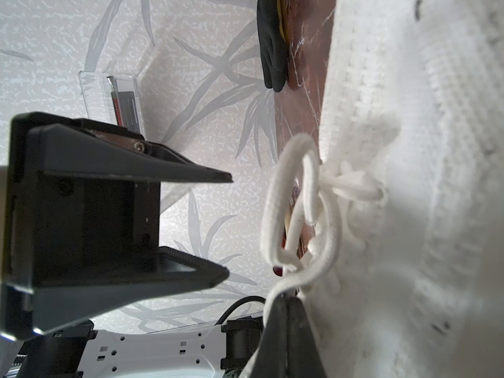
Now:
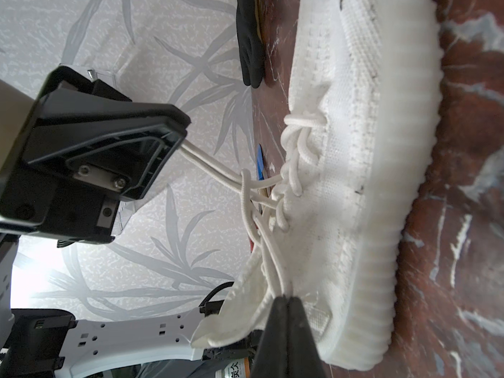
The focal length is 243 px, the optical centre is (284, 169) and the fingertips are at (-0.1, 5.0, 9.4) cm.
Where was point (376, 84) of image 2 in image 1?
[493, 165]
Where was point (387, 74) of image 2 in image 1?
out of view
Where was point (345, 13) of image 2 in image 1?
[427, 27]
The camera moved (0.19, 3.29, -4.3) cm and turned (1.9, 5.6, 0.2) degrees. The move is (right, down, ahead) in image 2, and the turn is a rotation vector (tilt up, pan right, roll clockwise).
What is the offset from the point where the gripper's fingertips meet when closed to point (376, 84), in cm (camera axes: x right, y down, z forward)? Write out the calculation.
Match in image 1: (493, 165)
Lens distortion: small
Without the rotation = (493, 165) rotated by (-1.9, -5.6, -0.2) degrees = (455, 172)
Parallax in y = 172 - 84 = 88 px
Pixels from centre = 172 - 169 = 3 px
Depth = (focal length * move down - pixels from centre * move ahead) / parallax = (243 * 3.29 - 3 * (-4.3)) / 88 = (799.47 - (-12.9)) / 88 = 812.37 / 88 = 9.2 cm
Right of the camera ~ 3.5 cm
Down from the camera ~ -3.0 cm
From the fingertips = (right, down, depth) - fingertips = (3.5, -3.0, 9.2) - (-0.1, 5.0, 9.4) = (3.6, -8.0, -0.2) cm
Is that point where the fingertips would close? no
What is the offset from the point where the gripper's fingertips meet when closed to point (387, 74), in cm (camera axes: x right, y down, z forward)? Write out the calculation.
Match in image 1: out of view, so can't triangulate
Depth ~ 9.5 cm
Right of the camera ~ 4.1 cm
Down from the camera ~ -3.5 cm
From the fingertips = (right, down, depth) - fingertips = (4.1, -3.5, 9.5) - (-0.1, 5.0, 9.4) = (4.2, -8.5, 0.1) cm
Is that point where the fingertips would close? no
